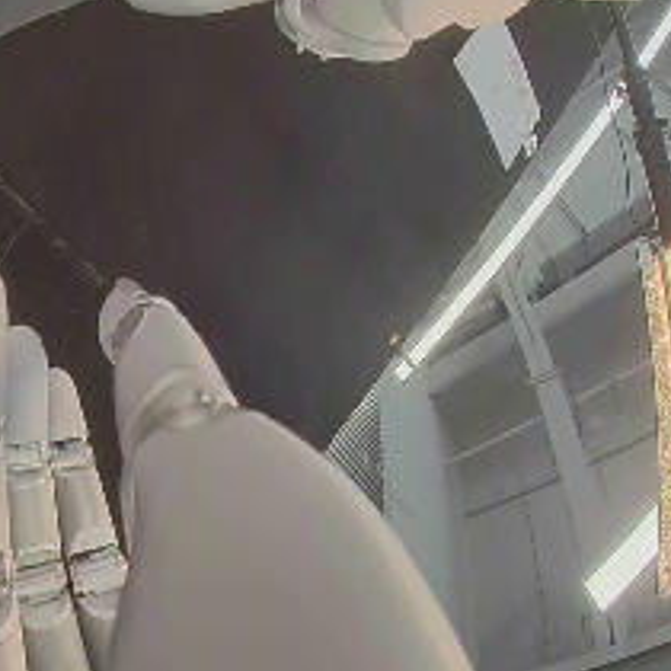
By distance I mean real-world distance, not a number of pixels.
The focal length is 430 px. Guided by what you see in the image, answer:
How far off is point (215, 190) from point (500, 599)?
2532 millimetres

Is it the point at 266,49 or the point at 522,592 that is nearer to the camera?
the point at 266,49

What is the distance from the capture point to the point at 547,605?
230.1cm

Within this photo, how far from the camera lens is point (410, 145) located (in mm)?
1127

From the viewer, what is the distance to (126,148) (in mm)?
824

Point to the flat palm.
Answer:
(20, 659)

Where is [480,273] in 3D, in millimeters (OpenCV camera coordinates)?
(867, -312, 2609)

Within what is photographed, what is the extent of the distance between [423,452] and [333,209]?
197.9 centimetres

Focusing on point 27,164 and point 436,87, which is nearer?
point 27,164

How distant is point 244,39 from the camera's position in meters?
0.873

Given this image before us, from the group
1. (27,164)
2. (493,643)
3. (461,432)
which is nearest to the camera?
(27,164)

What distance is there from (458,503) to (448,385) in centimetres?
74.5

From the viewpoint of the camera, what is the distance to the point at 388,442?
235.9 centimetres

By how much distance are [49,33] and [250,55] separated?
0.416m

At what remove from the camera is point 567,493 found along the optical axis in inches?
84.71

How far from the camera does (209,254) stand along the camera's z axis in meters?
0.975

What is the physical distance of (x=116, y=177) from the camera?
0.830 metres

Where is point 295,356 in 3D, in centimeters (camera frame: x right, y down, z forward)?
(-10.6, 4.4, 116.4)
